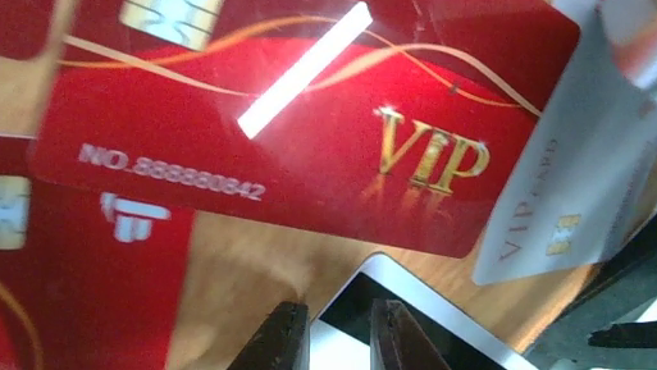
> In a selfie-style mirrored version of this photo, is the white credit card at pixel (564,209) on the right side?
no
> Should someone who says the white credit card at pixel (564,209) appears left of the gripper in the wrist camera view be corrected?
yes
